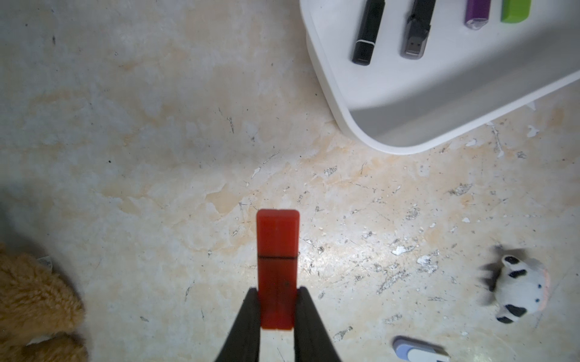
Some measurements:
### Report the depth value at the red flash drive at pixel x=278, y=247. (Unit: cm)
7.9 cm.

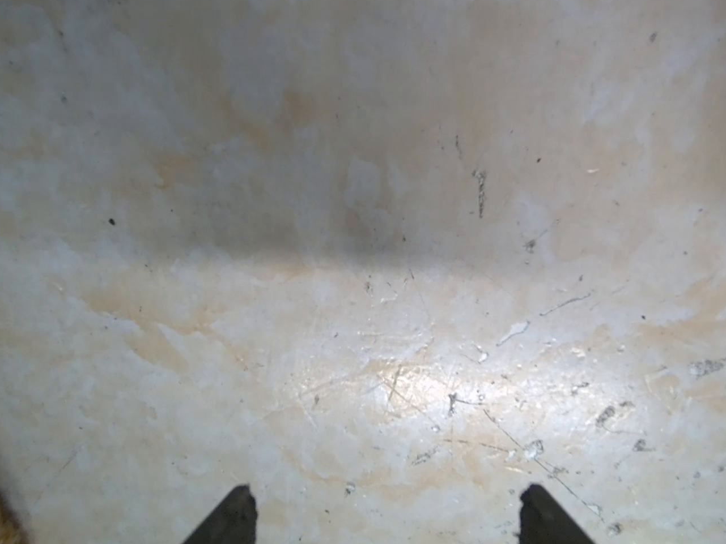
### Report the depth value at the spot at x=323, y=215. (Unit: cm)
15.1 cm.

